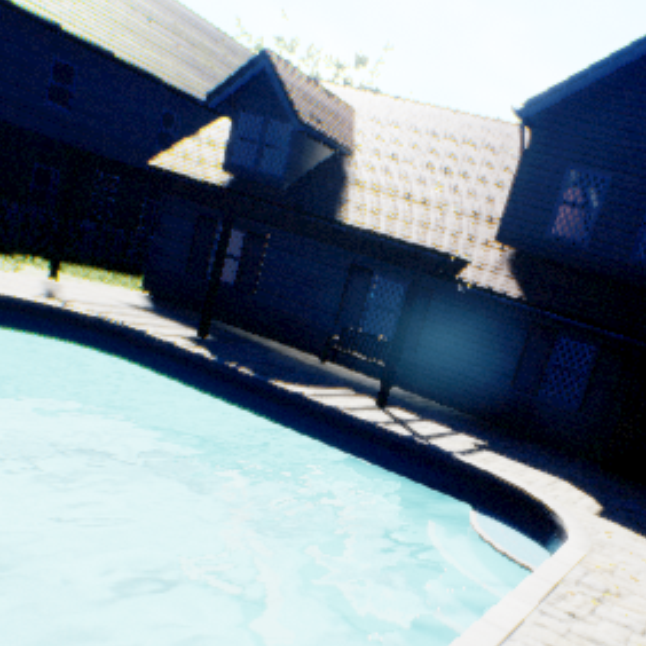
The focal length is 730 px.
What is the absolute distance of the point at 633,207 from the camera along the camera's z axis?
15753 millimetres

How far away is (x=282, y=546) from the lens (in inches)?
488

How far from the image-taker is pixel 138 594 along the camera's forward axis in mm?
10196

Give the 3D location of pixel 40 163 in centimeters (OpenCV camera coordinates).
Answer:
(-938, -509, 2880)

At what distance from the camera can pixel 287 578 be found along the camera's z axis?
36.6ft

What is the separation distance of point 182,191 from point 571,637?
46.9 ft

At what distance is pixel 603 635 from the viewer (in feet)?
20.7

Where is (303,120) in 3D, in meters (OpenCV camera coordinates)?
(-0.29, -4.88, 19.99)

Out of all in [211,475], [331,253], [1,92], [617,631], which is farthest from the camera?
[1,92]

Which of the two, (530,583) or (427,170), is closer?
(530,583)

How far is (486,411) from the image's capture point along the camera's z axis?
17106 millimetres

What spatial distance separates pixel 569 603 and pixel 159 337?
10877 mm

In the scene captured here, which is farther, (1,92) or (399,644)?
(1,92)

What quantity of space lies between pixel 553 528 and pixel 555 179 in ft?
29.9

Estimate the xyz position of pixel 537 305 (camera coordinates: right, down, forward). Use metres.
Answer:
(4.62, -0.34, 15.47)

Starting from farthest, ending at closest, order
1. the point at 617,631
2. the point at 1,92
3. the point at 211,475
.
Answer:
the point at 1,92 → the point at 211,475 → the point at 617,631

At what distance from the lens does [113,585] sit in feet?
33.8

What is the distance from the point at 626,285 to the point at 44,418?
1278cm

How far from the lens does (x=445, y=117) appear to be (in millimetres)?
23404

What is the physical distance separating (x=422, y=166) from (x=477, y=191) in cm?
203

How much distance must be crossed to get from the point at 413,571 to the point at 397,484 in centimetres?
271

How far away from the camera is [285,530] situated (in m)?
13.2
